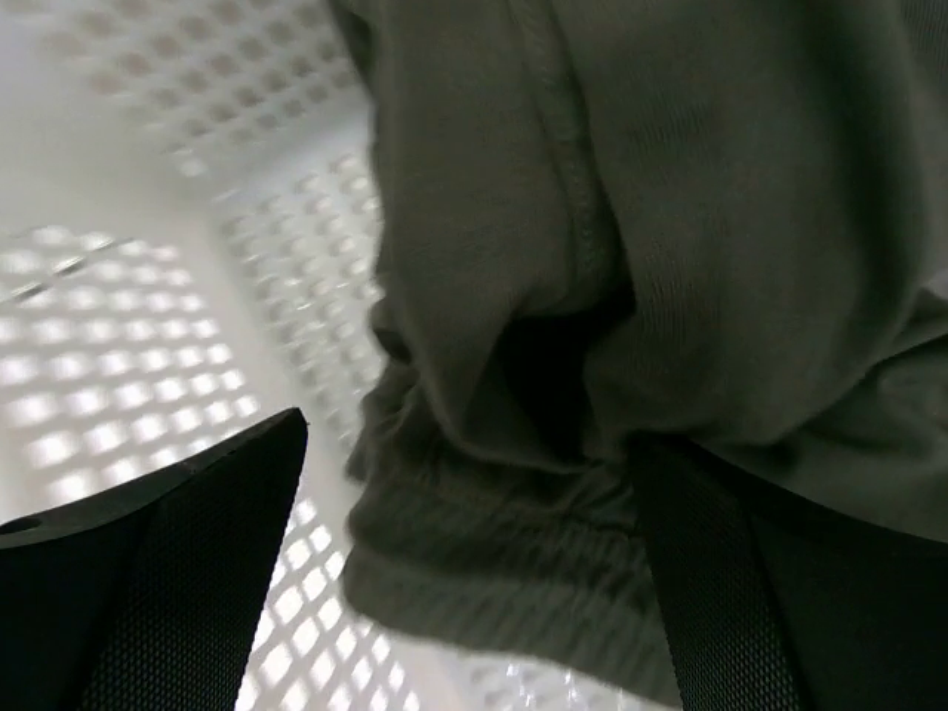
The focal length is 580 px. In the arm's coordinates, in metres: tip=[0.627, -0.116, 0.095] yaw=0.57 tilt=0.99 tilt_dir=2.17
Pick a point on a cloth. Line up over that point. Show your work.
Cloth: pixel (667, 211)
Where the gripper would land: (464, 425)
Gap right in the picture: about 0.037 m
Gap up in the picture: about 0.033 m
Picture right, in the arm's axes = (cos(yaw), sin(yaw)) = (cos(0.57), sin(0.57)) = (0.842, 0.540)
Picture up, in the arm's axes = (-sin(yaw), cos(yaw)) = (-0.540, 0.842)
Move = gap right * picture right + gap up * picture up = 0.037 * (0.842, 0.540) + 0.033 * (-0.540, 0.842) = (0.013, 0.048) m
Target = tip + move = (0.627, -0.116) + (0.013, 0.048) = (0.640, -0.068) m
Length of the move = sqrt(0.013^2 + 0.048^2) = 0.050 m
Already lined up (within 0.02 m)? 0.050 >= 0.02, so no
